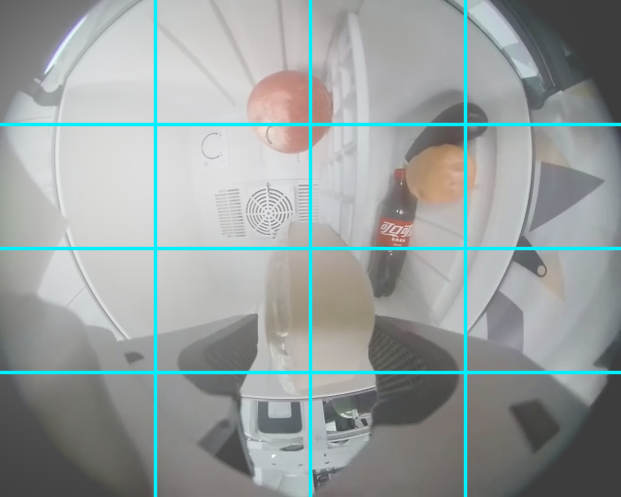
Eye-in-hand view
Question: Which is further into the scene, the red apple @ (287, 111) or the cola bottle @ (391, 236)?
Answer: The cola bottle, I'd say.

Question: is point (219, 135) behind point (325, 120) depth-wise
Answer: yes

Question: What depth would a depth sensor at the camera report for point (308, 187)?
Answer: Roughly 23.0 cm.

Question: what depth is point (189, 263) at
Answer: Approximately 21.1 cm.

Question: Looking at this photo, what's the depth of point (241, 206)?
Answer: Somewhere near 23.3 cm.

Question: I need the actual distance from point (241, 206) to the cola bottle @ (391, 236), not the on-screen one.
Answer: Just about 26.1 cm.

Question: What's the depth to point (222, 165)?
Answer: Roughly 20.3 cm.

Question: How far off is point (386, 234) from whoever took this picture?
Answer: 23.2 cm.

